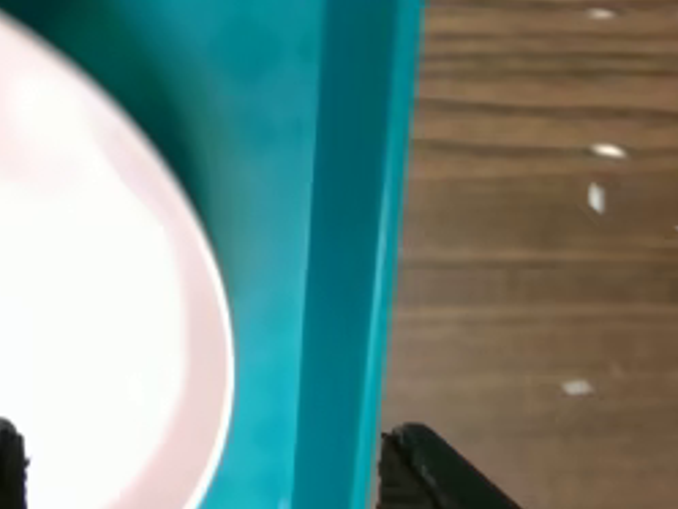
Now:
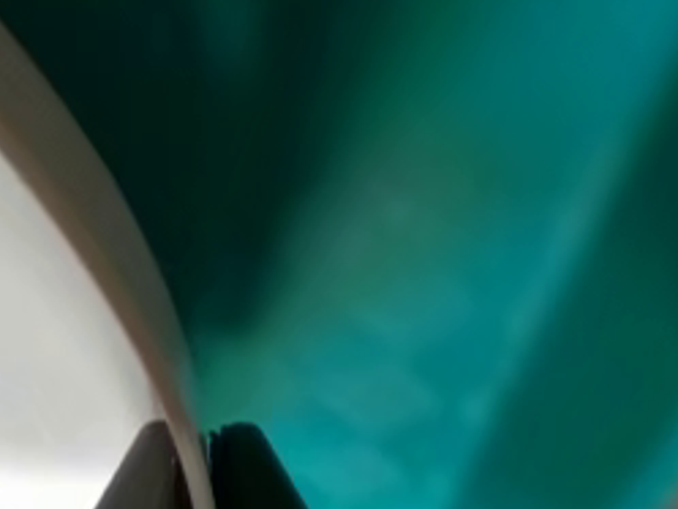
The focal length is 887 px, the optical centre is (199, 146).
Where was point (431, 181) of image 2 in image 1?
[235, 147]
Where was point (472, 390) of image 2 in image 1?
[293, 274]
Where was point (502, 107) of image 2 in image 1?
[258, 100]
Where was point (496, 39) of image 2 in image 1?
[245, 65]
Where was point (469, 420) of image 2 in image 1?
[297, 295]
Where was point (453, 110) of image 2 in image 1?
[235, 106]
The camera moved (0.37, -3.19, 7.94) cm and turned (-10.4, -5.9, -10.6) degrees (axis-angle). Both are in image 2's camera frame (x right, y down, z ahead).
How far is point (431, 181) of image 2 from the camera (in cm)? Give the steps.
In image 1: (235, 147)
Lens distortion: small
Corrected for the turn = (235, 147) rotated by (10.4, 5.9, 10.6) degrees = (343, 0)
Parallax in y = 0 - 181 = -181 px
Pixels from centre = 0 - 146 = -146 px
Depth = (focal length * move down - pixels from centre * move ahead) / parallax = (887 * (-3.19) - (-146) * 7.94) / (-181) = (-2829.53 - (-1159.24)) / (-181) = -1670.29 / (-181) = 9.2 cm
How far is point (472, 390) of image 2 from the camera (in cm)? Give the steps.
In image 1: (293, 274)
Lens distortion: small
Corrected for the turn = (293, 274) rotated by (10.4, 5.9, 10.6) degrees = (374, 137)
Parallax in y = 137 - 390 = -253 px
Pixels from centre = 137 - 146 = -9 px
Depth = (focal length * move down - pixels from centre * move ahead) / parallax = (887 * (-3.19) - (-9) * 7.94) / (-253) = (-2829.53 - (-71.46)) / (-253) = -2758.07 / (-253) = 10.9 cm
